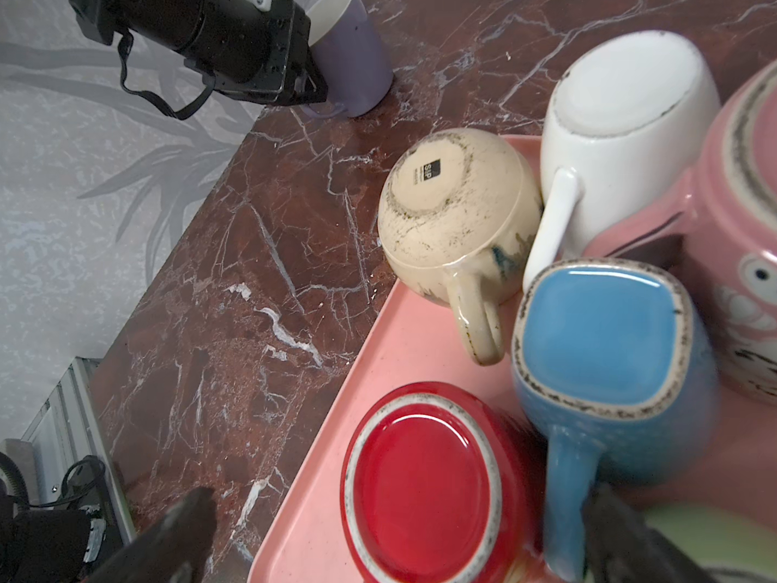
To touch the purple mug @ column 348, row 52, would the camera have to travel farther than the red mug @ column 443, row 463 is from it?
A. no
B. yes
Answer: B
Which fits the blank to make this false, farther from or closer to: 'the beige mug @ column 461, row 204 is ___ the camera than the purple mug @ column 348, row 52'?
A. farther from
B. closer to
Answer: A
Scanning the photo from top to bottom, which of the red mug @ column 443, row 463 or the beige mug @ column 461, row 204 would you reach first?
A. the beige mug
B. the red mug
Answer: A
